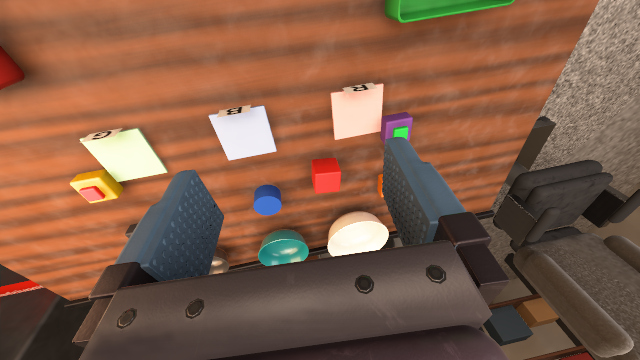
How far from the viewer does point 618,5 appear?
3.997 feet

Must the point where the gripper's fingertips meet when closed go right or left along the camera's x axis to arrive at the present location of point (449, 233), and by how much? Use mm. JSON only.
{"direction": "right", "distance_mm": 52}

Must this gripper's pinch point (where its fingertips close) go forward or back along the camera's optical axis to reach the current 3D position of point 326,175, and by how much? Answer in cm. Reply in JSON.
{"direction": "forward", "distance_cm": 31.3}

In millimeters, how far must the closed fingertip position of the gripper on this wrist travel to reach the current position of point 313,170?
327

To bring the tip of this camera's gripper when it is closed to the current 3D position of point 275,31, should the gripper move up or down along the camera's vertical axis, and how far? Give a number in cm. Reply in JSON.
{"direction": "up", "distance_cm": 20.5}

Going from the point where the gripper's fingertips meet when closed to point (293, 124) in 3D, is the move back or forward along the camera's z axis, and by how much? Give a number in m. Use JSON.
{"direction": "forward", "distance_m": 0.291}

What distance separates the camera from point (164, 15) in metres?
0.30

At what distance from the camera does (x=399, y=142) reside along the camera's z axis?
0.11 metres

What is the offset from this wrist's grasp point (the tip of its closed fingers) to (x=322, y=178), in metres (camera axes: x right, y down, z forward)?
(0.018, -0.004, 0.316)

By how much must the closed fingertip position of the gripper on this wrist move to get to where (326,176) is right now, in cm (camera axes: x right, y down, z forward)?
(2.5, -0.7, 31.5)

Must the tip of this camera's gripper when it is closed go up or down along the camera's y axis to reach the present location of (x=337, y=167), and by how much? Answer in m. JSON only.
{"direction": "up", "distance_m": 0.025}

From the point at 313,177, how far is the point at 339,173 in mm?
55

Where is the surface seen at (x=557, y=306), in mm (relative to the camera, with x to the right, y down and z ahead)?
(1145, 610, 1156)

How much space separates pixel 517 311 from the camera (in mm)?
2507

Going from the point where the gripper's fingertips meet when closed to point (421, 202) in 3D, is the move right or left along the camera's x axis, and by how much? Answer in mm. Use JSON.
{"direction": "right", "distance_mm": 49}

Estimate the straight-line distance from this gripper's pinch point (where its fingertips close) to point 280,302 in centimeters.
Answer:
7.8

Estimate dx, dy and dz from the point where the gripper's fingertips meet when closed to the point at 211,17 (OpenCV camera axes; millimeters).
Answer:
(-126, -209, 177)

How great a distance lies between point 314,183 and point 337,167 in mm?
54

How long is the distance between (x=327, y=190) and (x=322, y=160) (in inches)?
2.35

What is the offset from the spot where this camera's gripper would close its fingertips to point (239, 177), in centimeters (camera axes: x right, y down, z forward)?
(-14.7, -0.6, 34.4)
